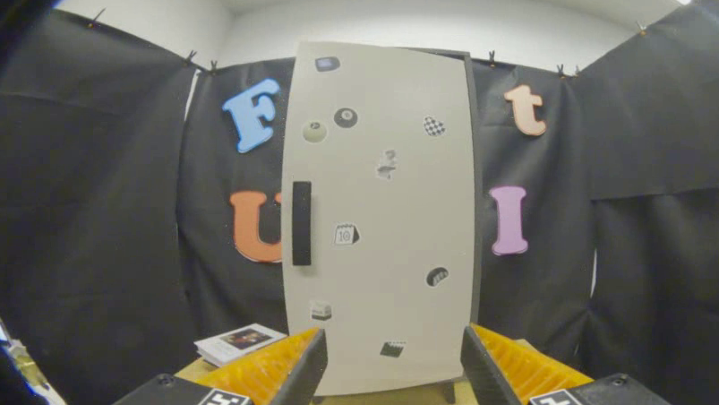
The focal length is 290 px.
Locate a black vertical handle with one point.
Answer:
[302, 223]

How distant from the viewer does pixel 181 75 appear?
39.25 inches

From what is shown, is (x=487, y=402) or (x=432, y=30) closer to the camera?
(x=487, y=402)

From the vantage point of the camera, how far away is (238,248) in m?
1.06

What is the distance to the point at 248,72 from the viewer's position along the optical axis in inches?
45.27

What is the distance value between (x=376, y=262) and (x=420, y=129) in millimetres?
273

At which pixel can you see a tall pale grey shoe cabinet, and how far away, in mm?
(384, 223), 461 mm

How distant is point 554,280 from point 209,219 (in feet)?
4.72

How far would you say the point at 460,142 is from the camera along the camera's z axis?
0.50 m

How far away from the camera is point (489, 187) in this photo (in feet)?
3.40

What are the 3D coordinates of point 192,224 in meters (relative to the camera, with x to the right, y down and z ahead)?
(-0.706, 0.095, 1.066)

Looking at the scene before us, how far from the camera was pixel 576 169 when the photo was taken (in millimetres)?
957

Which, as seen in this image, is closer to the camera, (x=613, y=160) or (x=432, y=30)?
(x=613, y=160)

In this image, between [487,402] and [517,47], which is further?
[517,47]

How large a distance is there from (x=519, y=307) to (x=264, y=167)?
120.7cm

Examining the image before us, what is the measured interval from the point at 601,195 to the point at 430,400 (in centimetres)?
106.8

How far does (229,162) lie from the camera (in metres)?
1.11

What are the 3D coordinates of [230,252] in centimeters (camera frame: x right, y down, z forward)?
(-52.3, 22.0, 106.2)

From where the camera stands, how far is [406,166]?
0.48 m
